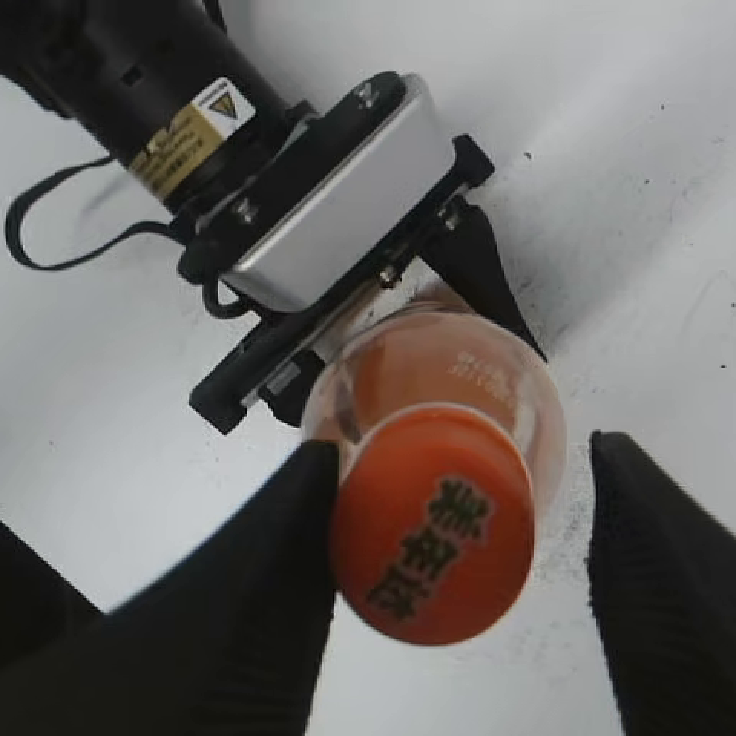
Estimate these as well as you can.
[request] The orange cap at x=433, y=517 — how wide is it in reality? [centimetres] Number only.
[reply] 3
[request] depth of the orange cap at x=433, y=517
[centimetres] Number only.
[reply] 10
